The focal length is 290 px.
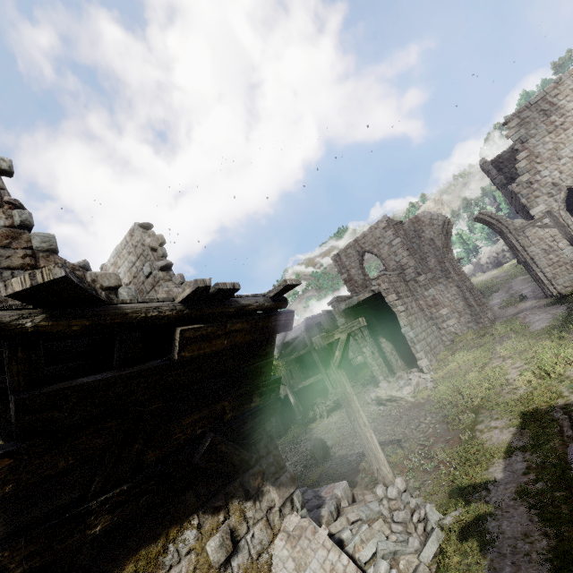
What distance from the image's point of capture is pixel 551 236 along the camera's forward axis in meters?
17.2

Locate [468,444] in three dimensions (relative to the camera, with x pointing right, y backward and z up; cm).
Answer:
(533, -838, -462)

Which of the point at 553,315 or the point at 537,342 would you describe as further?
the point at 553,315

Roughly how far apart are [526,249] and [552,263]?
5.07 feet

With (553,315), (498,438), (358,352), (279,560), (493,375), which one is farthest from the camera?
(358,352)

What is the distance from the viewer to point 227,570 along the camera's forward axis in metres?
4.56

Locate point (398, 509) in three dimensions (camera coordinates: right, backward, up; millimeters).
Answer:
(2345, -5980, -4663)

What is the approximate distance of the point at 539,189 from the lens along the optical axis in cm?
1739

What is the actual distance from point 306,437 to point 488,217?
61.9 ft

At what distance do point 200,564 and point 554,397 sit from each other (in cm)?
983

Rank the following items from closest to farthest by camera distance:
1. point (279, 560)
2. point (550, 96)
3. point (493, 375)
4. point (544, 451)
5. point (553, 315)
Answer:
point (279, 560), point (544, 451), point (493, 375), point (553, 315), point (550, 96)

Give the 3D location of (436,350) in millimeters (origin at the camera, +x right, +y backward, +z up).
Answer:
(9757, -18641, -4165)

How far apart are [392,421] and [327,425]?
6821mm

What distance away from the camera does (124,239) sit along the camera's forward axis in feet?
32.3

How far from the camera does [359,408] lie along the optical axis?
6.84 m

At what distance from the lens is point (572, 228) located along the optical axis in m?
16.5

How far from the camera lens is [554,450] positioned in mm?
6438

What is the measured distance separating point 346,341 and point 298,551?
4.07 meters

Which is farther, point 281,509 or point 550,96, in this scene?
point 550,96

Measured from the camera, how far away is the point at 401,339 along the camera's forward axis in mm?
22516

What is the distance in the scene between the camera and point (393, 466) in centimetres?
933

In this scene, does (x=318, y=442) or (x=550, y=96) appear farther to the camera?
(x=550, y=96)

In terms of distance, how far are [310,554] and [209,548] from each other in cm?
196
